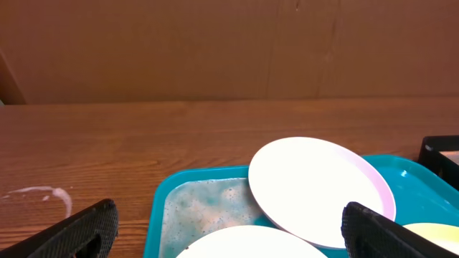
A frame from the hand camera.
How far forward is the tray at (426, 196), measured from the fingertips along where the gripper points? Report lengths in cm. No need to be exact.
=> The tray at (426, 196) is 18cm ahead.
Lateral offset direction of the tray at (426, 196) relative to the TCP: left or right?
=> Pretty sure it's right.
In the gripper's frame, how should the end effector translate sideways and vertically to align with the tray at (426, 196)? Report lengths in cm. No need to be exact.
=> You'd move 28cm right and 16cm down.
